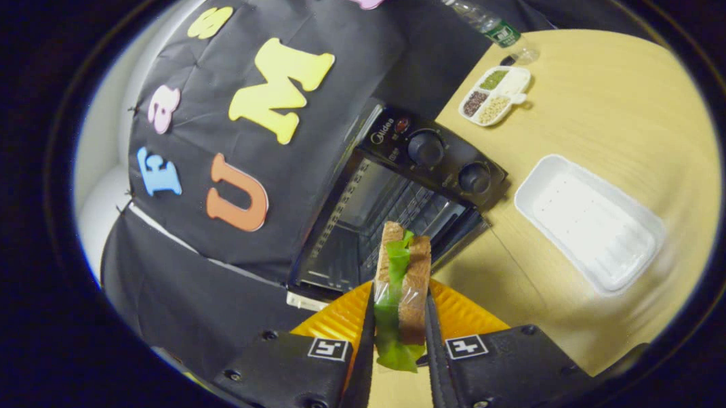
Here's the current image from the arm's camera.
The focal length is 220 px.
(1) Farther one, pixel (489, 296) or pixel (230, 106)?
Solution: Measured from the camera, the farther of pixel (489, 296) and pixel (230, 106) is pixel (230, 106).
(2) What is the distance between the camera and pixel (451, 37)?
Solution: The image puts pixel (451, 37) at a depth of 44.3 cm.
(3) camera to pixel (253, 165) distance pls
Solution: From where the picture was taken, pixel (253, 165) is about 72.9 cm away.
(4) Check the photo: how much farther is pixel (490, 81) than pixel (414, 275)?
Solution: Measured from the camera, pixel (490, 81) sits behind pixel (414, 275) by 20.7 cm.
(5) How far is pixel (489, 296) away from pixel (490, 81)?
Solution: A string stretched from pixel (489, 296) to pixel (490, 81) would measure 44.3 cm.
